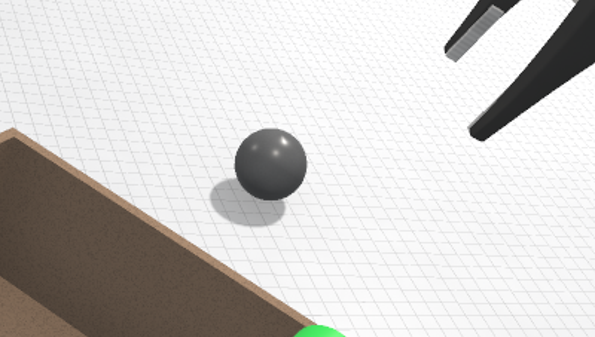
Prompt: Which is nearest the camera out of the ball at (271, 164) and the point at (153, 334)?
(A) the point at (153, 334)
(B) the ball at (271, 164)
Response: A

Prompt: Is the point at (530, 31) more remote from the camera than the point at (225, 106)?
(A) No
(B) Yes
Response: B

Prompt: Could you estimate how far the point at (45, 287) is from the camera?
(A) 243.2 cm
(B) 54.9 cm
(C) 115.5 cm
(D) 26.1 cm
Response: B

Prompt: Between the point at (234, 244) and the point at (128, 64), which is nearer the lens?
(A) the point at (234, 244)
(B) the point at (128, 64)
Response: A

Prompt: Work out how far the point at (380, 216) is from the camera's viewpoint.
(A) 145.4 cm
(B) 71.0 cm
Response: B

Prompt: For the log: distance between the point at (530, 31) and the ball at (271, 164)?
(A) 42.1 cm
(B) 74.0 cm
Response: A

